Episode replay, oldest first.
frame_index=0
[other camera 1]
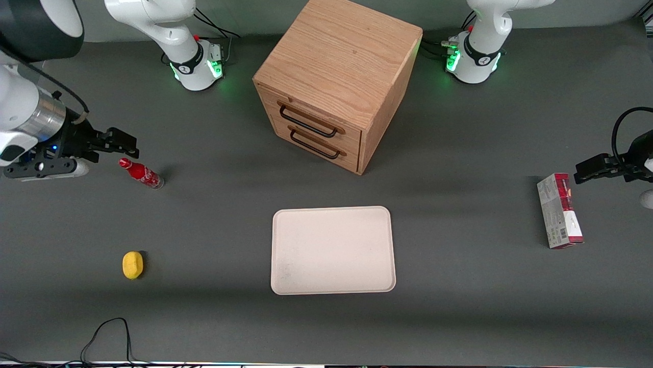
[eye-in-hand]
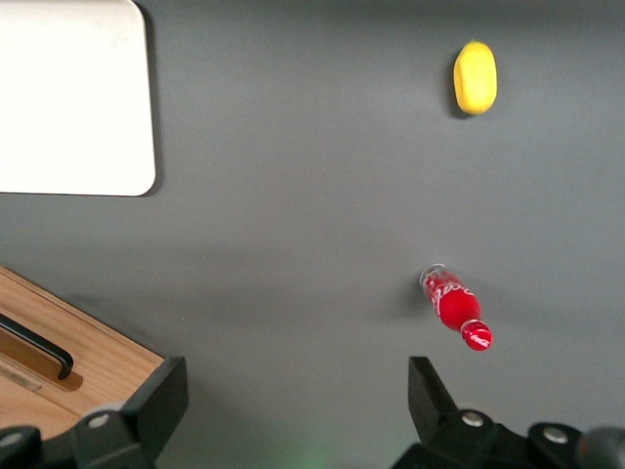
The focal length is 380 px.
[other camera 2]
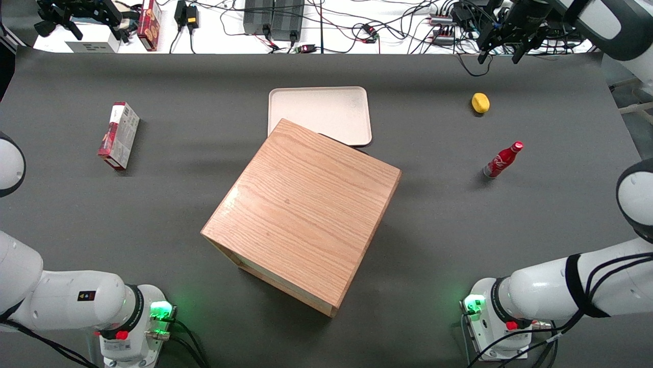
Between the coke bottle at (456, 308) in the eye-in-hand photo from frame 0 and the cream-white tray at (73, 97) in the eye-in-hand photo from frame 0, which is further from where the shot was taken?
cream-white tray

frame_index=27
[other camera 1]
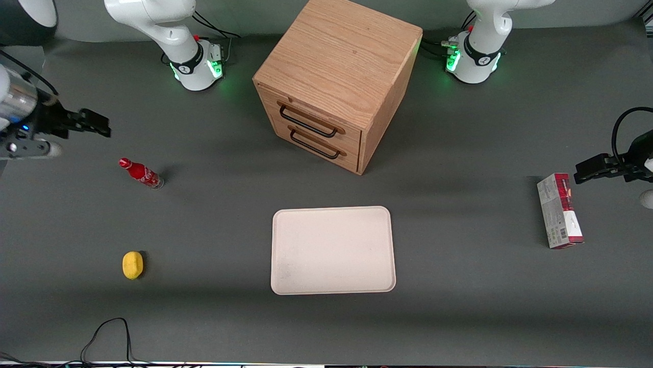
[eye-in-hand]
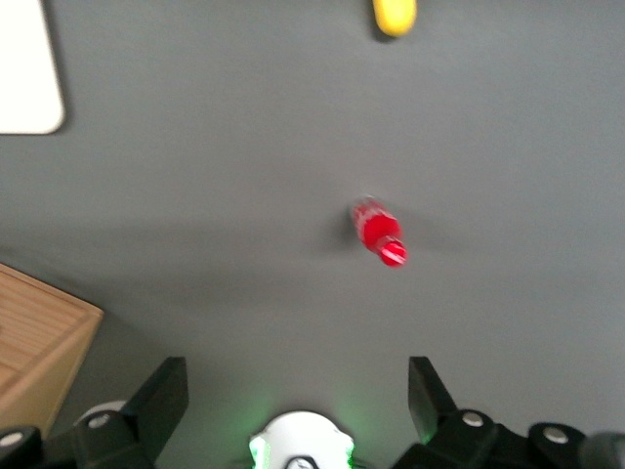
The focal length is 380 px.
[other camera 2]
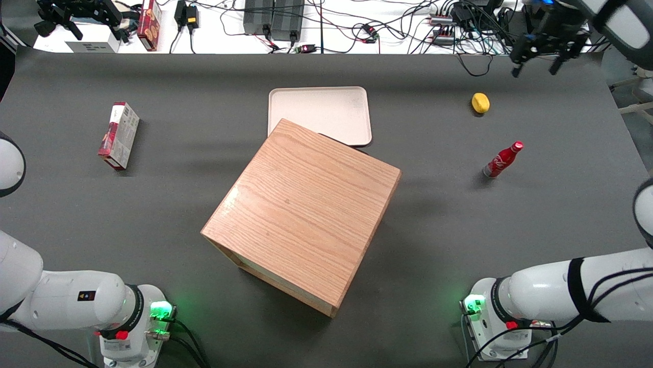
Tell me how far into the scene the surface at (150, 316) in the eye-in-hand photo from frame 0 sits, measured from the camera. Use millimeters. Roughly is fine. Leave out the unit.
594

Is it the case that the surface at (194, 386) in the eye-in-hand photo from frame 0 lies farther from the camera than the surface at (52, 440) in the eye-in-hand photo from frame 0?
yes

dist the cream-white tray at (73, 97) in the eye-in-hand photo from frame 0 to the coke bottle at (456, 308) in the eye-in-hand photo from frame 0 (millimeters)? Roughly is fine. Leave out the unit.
578

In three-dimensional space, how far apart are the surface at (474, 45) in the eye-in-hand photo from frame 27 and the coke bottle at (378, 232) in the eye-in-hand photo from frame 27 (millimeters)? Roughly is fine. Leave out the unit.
299

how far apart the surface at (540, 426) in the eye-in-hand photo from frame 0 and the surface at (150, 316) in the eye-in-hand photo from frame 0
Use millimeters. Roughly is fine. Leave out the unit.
599

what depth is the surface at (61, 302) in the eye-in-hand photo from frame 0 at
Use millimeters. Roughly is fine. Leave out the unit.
584

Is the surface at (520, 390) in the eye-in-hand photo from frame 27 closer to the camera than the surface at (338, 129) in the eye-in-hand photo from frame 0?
no

